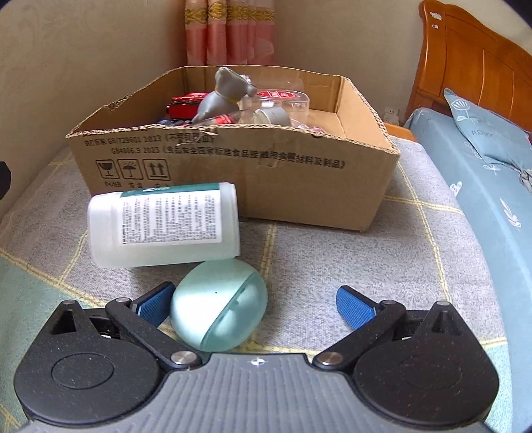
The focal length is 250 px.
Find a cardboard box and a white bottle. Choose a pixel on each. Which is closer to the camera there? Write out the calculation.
Cardboard box: at (292, 175), depth ~ 15.5 cm
White bottle: at (187, 223), depth ~ 11.7 cm
Compare the depths: 11.7 < 15.5
Closer: white bottle
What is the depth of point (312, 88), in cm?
31.7
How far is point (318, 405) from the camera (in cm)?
4.1
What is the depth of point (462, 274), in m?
0.160
